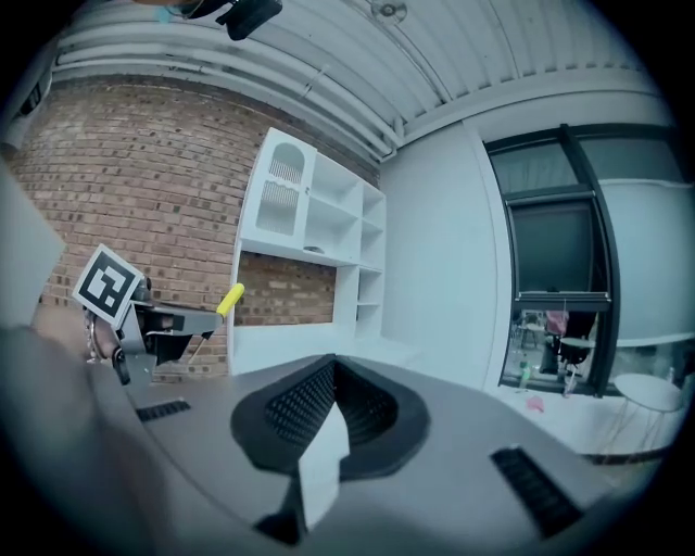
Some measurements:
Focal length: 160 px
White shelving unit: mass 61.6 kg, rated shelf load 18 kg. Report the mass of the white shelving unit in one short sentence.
The white shelving unit has a mass of 61.6 kg.
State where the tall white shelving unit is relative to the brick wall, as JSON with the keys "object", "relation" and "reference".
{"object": "white shelving unit", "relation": "next to", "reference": "brick wall"}
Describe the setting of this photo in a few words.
An indoor room with a brick wall
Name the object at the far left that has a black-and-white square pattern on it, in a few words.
A printed fiducial marker
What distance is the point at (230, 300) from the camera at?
23.0 cm.
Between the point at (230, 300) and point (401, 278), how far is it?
134.6 cm.
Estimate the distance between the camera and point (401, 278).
138.6 cm.
